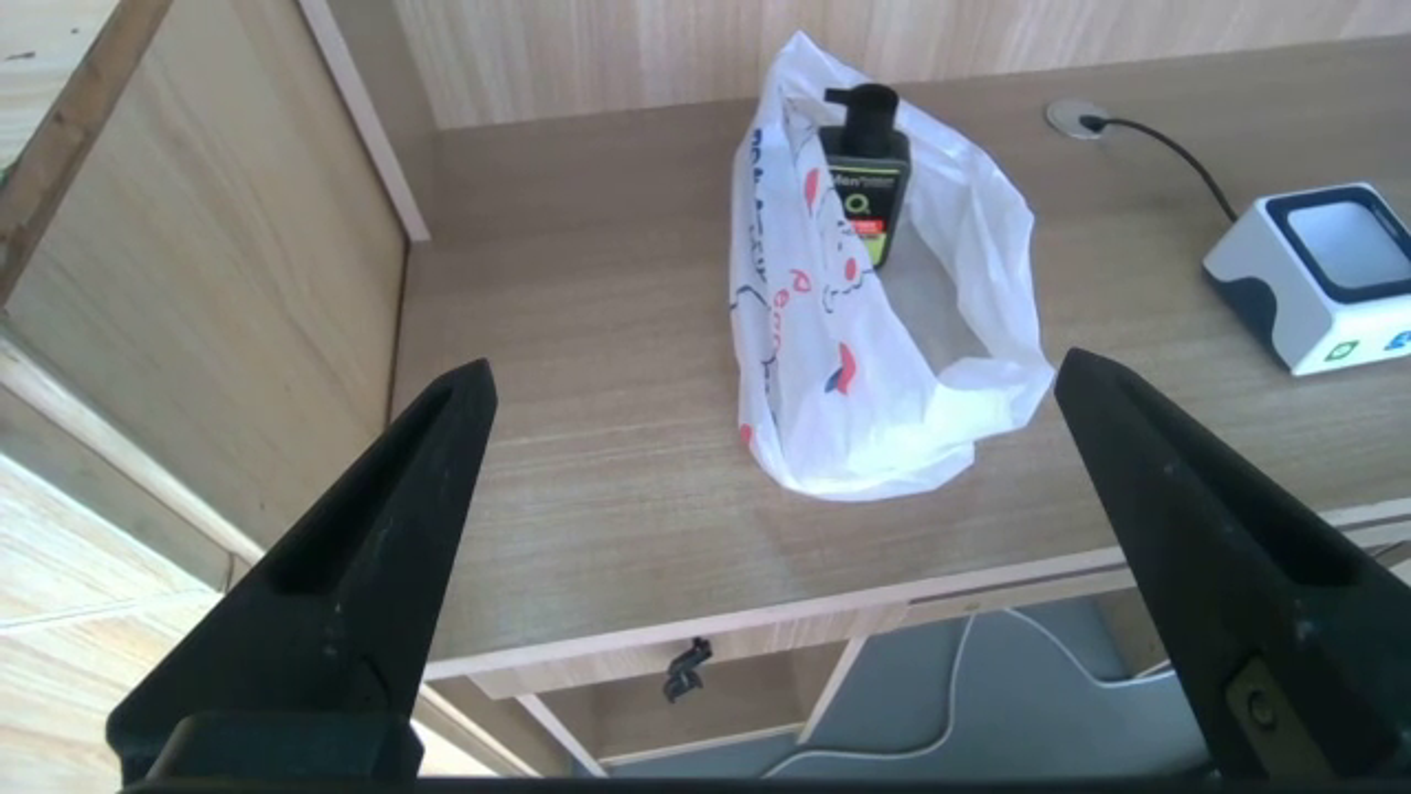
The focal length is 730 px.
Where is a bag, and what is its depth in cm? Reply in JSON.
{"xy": [882, 309], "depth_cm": 33.6}
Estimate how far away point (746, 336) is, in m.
0.429
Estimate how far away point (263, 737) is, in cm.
6.5
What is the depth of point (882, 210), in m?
0.480
